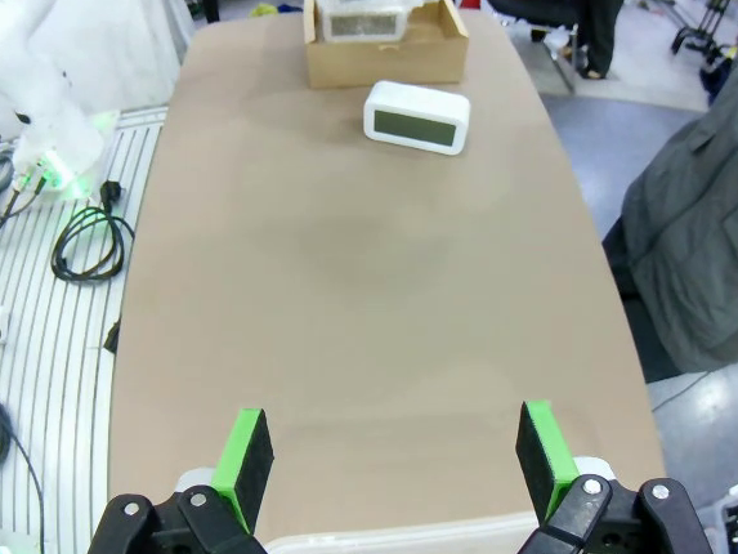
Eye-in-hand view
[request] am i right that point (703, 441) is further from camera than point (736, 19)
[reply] Nope
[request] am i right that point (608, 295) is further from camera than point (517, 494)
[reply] Yep
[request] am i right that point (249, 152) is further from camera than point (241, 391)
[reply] Yep
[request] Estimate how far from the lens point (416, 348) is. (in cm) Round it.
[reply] About 49 cm.
